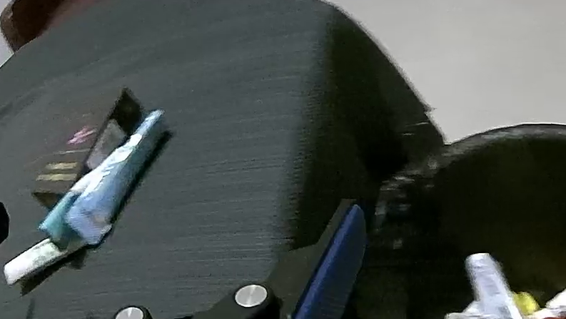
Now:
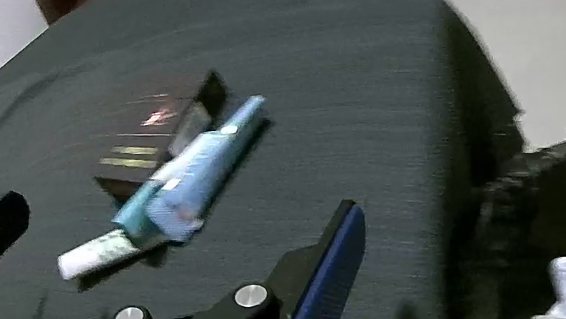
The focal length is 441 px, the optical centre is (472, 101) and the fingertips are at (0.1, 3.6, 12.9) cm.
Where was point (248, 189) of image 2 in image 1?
[151, 195]
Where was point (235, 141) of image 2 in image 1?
[137, 153]
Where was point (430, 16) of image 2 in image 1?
[317, 23]
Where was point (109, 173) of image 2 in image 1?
[42, 187]
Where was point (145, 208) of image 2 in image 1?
[64, 216]
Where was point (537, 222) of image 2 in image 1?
[445, 219]
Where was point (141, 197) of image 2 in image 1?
[62, 206]
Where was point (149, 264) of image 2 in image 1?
[73, 266]
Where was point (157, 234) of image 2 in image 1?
[75, 239]
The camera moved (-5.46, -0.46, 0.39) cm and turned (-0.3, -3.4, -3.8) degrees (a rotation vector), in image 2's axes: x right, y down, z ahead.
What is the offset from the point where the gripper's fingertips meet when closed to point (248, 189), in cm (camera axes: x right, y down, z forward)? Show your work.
Match in image 1: (151, 195)
Lens distortion: too large to triangulate
Depth by eye: about 18.8 cm
Right of the camera: about -10.7 cm
Down from the camera: about 4.2 cm
Offset = (right, down, depth) - fingertips = (-10.7, 4.2, 18.8) - (0.1, 3.6, 12.9) = (-10.8, 0.6, 5.9) cm
Between the fingers? no
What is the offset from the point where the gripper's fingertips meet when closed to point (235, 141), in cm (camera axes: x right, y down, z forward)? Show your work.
Match in image 1: (137, 153)
Lens distortion: too large to triangulate
Depth by eye: about 19.7 cm
Right of the camera: about -11.9 cm
Down from the camera: about 2.0 cm
Offset = (right, down, depth) - fingertips = (-11.9, 2.0, 19.7) - (0.1, 3.6, 12.9) = (-12.0, -1.6, 6.8) cm
Between the fingers? no
